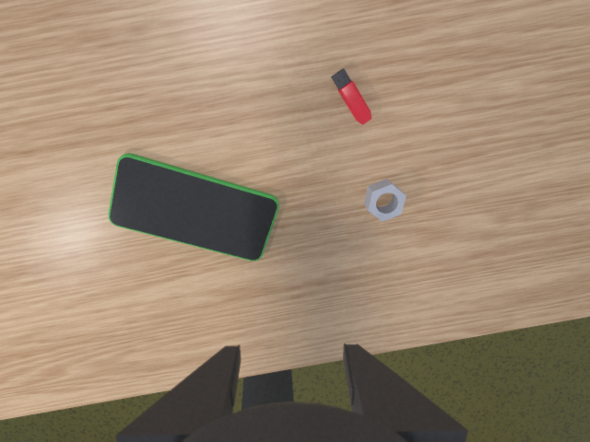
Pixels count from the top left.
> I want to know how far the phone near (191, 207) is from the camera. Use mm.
357 mm
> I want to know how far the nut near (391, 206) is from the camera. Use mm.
370 mm
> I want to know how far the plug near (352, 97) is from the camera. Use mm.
325 mm
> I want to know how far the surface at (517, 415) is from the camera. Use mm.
1688 mm
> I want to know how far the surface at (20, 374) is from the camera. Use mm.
430 mm
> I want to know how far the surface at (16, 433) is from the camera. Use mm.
1536 mm
